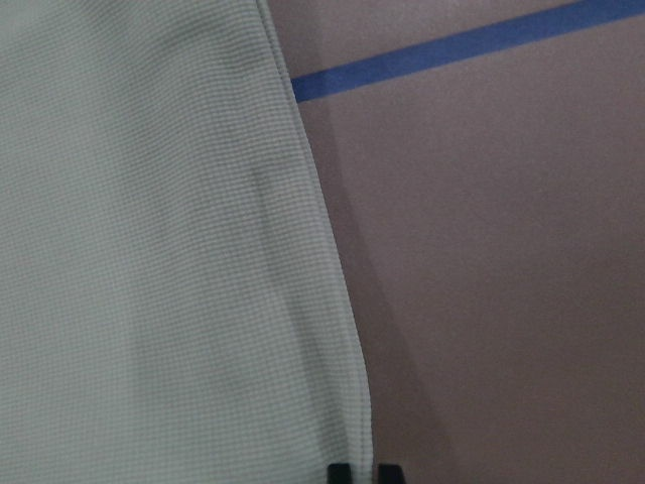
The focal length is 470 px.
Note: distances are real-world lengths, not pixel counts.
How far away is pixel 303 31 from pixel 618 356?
0.162 metres

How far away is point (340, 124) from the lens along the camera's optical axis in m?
0.177

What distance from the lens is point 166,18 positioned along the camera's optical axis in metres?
0.178

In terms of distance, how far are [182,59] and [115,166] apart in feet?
0.167

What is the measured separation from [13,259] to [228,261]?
0.331 feet

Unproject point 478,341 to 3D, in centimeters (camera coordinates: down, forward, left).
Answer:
(3.5, 16.4, -5.4)

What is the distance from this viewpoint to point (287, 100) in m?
0.173

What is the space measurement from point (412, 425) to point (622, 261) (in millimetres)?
91

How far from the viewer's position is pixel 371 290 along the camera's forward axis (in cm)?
17.2

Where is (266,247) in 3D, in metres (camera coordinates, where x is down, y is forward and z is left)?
(0.003, 0.169, 0.021)

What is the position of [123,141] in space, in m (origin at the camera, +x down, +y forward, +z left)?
(-0.040, 0.189, 0.081)

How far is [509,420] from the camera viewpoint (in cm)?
16.1

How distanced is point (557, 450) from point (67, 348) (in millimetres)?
188

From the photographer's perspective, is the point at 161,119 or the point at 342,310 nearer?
the point at 342,310

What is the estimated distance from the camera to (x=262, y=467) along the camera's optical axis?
16.1 centimetres

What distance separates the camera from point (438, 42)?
0.561 ft

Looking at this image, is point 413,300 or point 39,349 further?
point 39,349

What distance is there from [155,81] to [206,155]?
39 millimetres

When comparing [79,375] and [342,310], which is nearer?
[342,310]

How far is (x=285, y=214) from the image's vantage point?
0.168 meters

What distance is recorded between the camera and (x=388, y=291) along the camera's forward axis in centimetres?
17.1
